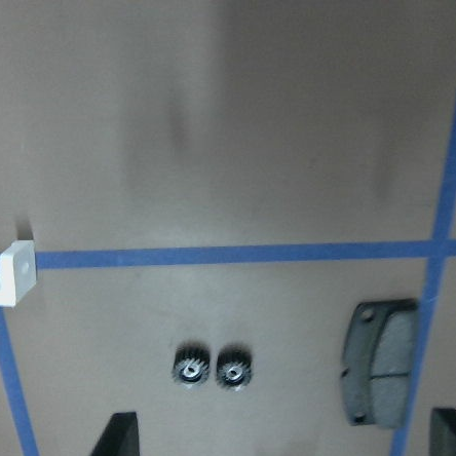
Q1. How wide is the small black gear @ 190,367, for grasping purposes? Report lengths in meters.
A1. About 0.021 meters.

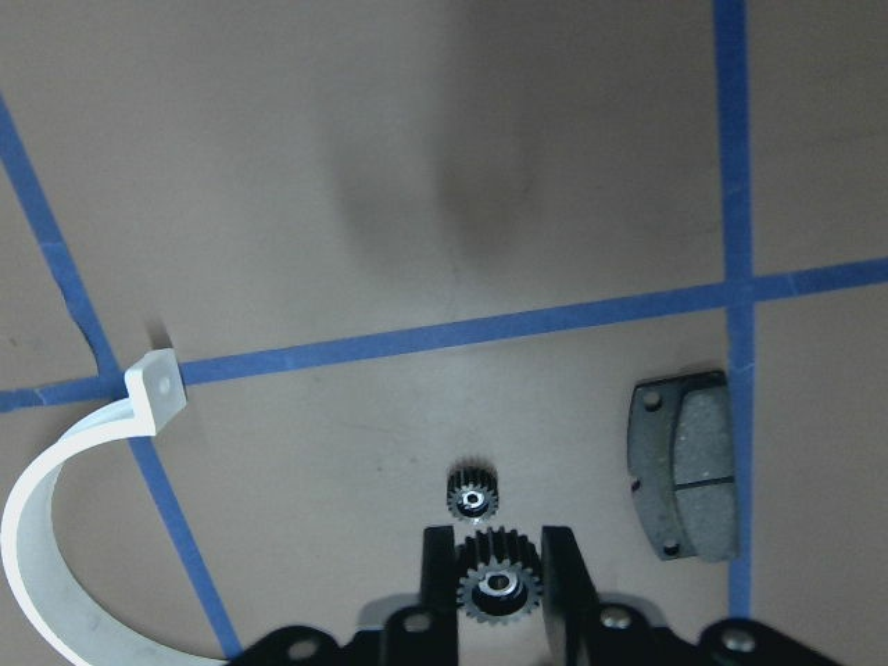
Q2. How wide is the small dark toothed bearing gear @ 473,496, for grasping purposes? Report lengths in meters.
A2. About 0.020 meters.

